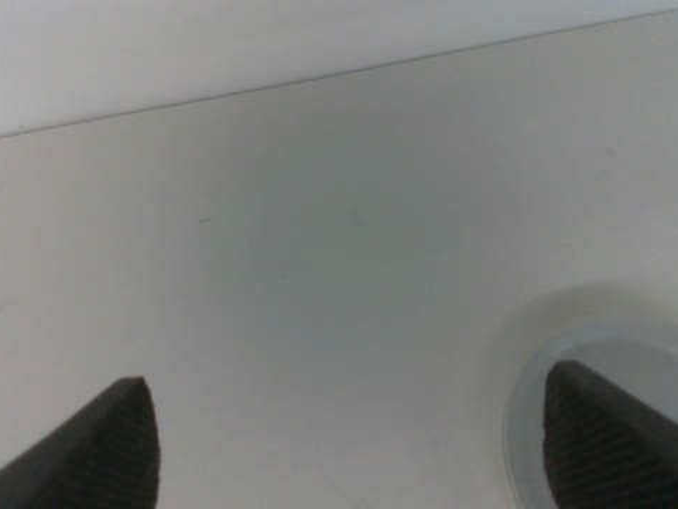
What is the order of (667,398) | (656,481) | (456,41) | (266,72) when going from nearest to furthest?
1. (656,481)
2. (667,398)
3. (266,72)
4. (456,41)

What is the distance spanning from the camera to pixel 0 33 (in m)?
0.440

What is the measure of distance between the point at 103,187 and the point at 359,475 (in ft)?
0.963

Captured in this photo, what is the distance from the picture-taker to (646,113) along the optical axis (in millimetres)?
572

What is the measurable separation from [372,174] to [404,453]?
22.3 centimetres

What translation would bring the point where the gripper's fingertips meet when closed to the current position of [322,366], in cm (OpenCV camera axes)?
(-1.5, 4.8, 31.7)

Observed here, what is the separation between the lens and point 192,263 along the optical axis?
1.548ft

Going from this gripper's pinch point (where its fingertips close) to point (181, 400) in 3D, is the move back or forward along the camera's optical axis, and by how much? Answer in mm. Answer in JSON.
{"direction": "forward", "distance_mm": 301}

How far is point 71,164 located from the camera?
514 mm

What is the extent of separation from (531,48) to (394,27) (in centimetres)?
15.6

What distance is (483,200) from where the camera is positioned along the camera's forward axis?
0.515 meters

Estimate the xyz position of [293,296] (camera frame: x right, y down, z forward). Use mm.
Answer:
(-33, 30, 461)

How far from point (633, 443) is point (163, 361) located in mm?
383

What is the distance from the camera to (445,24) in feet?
1.788

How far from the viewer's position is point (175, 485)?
393mm

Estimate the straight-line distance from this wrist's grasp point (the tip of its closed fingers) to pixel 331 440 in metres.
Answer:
0.306

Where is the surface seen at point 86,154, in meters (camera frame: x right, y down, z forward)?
(-0.203, -0.080, 0.519)

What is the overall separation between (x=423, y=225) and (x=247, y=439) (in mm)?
207

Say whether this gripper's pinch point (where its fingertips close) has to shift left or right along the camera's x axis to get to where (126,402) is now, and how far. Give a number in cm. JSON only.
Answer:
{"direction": "left", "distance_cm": 3.9}

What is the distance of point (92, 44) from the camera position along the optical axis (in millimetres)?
467

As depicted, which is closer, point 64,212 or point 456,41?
point 64,212

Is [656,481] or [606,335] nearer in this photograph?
[656,481]

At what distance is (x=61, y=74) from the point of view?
0.482 m

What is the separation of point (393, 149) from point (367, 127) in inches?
1.20

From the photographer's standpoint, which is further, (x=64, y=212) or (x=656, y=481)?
(x=64, y=212)

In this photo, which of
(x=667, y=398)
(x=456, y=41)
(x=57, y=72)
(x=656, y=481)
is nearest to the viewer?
(x=656, y=481)

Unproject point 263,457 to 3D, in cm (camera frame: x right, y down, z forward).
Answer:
(-4.8, 12.8, 40.3)
